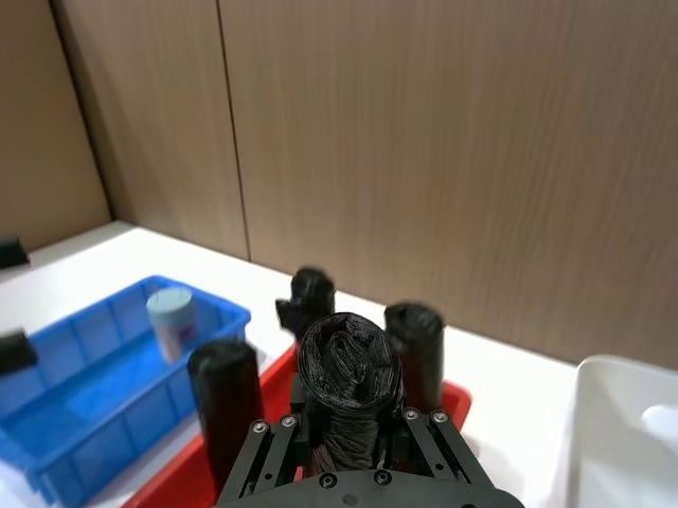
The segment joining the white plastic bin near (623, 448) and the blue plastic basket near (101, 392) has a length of 514 mm.
